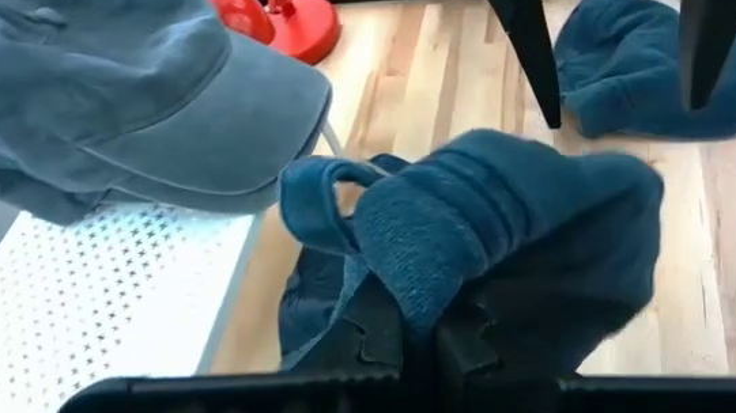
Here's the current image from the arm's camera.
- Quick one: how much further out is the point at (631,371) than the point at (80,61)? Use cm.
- roughly 9.3 cm
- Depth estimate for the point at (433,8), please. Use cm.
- roughly 62.5 cm
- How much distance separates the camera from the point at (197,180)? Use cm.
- roughly 30.4 cm
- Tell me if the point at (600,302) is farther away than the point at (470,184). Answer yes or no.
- yes
